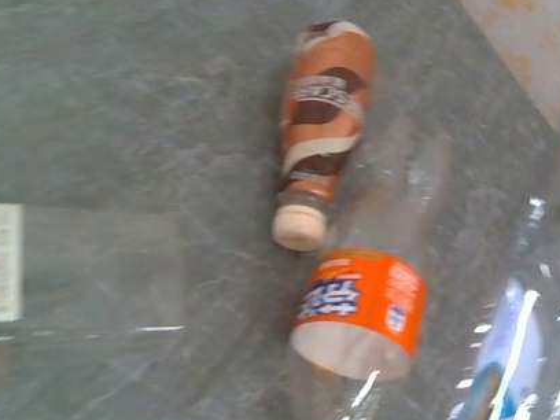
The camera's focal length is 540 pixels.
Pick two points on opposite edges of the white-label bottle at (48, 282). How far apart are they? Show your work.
Physical size ≈ 6.5 cm
Opposite edges: (48, 341), (50, 207)
Apparent size = √((50 − 48)² + (341 − 207)²) = 134 px
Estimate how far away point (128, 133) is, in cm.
33.3
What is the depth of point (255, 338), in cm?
32.1
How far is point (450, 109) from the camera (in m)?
0.51
